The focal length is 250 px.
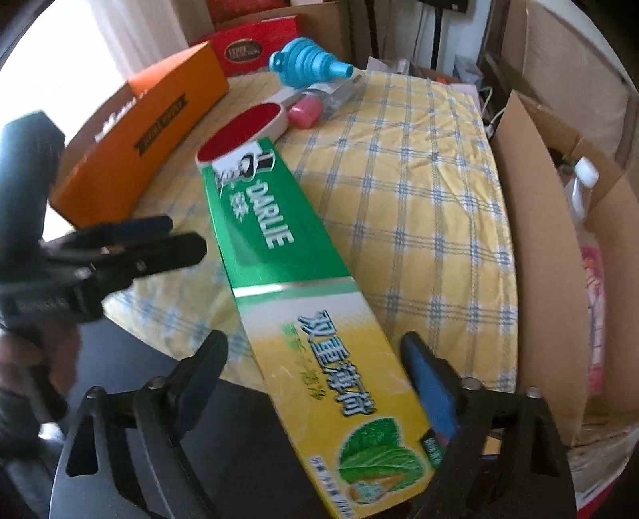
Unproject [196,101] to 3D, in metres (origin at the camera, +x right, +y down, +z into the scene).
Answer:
(-0.152, -0.212, 0.239)

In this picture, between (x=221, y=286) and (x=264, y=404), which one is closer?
(x=264, y=404)

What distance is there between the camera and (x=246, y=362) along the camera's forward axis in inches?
5.42

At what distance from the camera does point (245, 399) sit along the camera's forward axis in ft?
0.457

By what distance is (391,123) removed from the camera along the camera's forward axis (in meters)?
0.215

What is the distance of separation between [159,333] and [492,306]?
0.239 m

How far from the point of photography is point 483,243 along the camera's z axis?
0.496ft

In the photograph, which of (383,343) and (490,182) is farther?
(490,182)

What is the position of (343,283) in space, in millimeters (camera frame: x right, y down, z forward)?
(13, 9, 108)

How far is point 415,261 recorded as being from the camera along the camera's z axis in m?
0.154

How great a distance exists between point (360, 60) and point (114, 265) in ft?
3.344

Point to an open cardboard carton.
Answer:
(531, 240)

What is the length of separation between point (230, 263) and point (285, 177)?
63mm

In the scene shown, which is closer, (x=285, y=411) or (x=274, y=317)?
(x=285, y=411)

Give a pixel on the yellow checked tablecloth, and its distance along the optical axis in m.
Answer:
(419,200), 0.173 m

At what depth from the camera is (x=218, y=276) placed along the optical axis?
6.53 inches

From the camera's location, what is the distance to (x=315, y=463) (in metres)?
0.067

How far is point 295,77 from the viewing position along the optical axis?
206 millimetres

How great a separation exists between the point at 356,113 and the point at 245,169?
0.158 meters
